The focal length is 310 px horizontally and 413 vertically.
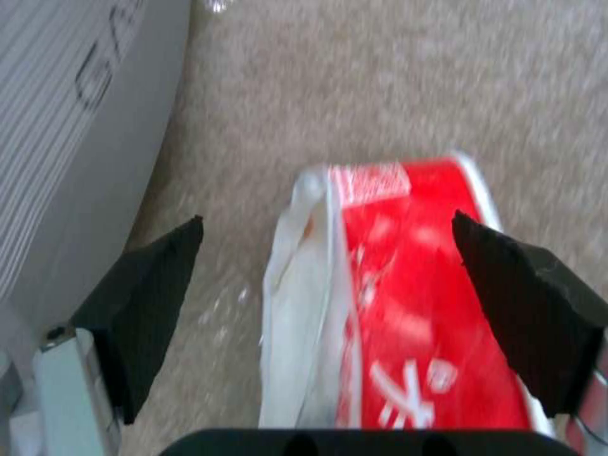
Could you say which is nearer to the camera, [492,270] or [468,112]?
[492,270]

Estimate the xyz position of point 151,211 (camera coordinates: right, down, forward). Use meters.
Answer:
(-0.096, -0.007, 0.193)

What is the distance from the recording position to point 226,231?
0.178m

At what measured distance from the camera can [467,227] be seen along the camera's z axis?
11.6cm

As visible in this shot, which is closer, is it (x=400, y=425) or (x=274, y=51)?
(x=400, y=425)

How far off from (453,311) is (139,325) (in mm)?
109

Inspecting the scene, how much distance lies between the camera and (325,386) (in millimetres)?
103

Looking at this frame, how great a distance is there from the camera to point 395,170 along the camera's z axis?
150 millimetres

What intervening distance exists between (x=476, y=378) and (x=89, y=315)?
0.123 m

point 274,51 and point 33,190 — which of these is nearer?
point 33,190

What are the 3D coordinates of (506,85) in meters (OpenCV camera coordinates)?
(0.120, -0.063, 0.184)

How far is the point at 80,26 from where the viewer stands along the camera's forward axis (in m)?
0.120

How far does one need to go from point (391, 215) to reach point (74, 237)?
5.14 inches

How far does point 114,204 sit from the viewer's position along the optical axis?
0.142 m

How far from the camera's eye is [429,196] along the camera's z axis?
0.140m

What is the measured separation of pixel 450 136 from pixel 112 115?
17.3 cm

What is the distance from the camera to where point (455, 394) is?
0.111m
